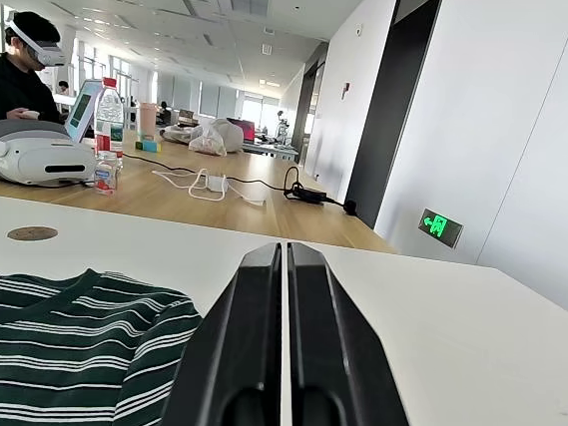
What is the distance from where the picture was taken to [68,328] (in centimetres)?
23.5

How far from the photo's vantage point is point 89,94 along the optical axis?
816 millimetres

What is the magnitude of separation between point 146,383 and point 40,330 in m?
0.104

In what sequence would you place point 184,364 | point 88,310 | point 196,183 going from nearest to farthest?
1. point 184,364
2. point 88,310
3. point 196,183

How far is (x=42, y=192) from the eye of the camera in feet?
1.835

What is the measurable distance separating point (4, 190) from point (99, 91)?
39.7 cm

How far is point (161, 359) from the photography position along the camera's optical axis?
210 millimetres

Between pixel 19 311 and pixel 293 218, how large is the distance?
1.658ft

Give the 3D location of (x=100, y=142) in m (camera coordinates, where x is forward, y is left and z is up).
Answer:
(0.746, 0.439, 0.168)

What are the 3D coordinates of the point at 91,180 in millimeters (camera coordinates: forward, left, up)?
(648, 403, 68)

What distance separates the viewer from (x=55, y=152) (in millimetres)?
573

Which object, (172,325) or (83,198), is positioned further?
(83,198)

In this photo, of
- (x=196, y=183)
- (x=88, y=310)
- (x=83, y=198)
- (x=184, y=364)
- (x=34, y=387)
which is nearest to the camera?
(x=184, y=364)

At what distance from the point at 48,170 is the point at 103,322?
1.528 ft

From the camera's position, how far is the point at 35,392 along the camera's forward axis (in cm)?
18.0

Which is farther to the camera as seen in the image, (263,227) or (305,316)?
(263,227)

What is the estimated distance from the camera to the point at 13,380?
0.606ft

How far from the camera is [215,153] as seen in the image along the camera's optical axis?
154.7cm

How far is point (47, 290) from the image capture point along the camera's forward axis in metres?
0.272

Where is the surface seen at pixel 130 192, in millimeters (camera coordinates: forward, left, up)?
(649, 324, 43)

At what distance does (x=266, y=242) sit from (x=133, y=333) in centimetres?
28.8

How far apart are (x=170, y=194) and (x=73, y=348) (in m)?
0.503

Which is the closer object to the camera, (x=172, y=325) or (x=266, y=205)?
(x=172, y=325)
